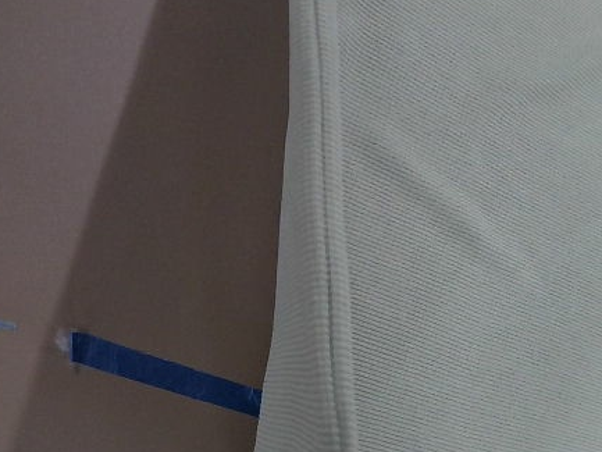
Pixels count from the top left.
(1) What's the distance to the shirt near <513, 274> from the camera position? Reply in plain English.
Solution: Depth: 30.5 cm.
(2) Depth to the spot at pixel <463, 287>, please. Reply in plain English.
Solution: Its depth is about 29.1 cm.
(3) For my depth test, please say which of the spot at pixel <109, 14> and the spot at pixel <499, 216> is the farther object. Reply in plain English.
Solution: It's the spot at pixel <499, 216>.
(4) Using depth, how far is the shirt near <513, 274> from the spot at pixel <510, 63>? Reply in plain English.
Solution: roughly 9.9 cm
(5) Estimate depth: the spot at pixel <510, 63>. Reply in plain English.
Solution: 30.9 cm, roughly.
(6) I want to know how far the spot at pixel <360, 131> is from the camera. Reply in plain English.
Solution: Estimated at 26.9 cm.
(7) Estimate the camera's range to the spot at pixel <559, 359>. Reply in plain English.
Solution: It's roughly 31.7 cm from the lens.
